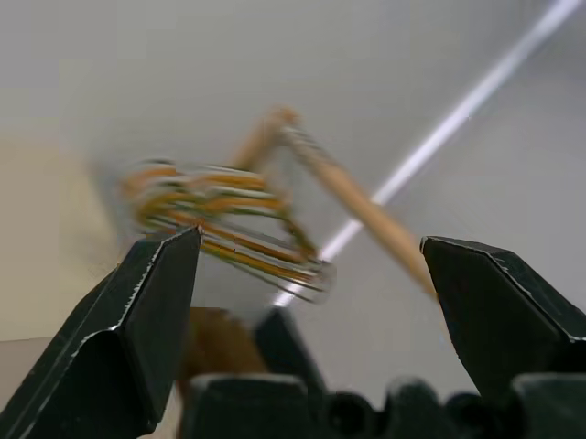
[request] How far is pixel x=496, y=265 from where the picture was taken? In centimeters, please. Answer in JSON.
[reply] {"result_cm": 7.5}
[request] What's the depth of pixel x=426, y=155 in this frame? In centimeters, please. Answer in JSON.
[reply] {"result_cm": 104.6}
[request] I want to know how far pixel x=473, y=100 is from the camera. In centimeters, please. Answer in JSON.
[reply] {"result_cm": 101.2}
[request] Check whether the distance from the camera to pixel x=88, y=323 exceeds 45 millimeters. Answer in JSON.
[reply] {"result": true}
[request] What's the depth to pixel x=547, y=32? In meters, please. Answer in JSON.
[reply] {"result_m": 0.913}
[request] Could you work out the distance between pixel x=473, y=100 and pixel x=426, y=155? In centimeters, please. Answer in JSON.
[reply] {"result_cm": 19.8}
